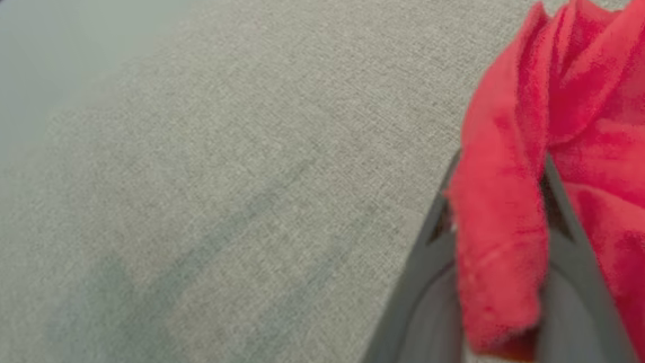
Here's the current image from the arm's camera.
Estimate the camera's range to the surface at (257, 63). 339 millimeters
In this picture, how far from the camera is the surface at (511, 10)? 264 millimeters
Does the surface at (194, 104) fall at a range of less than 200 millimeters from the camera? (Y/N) N
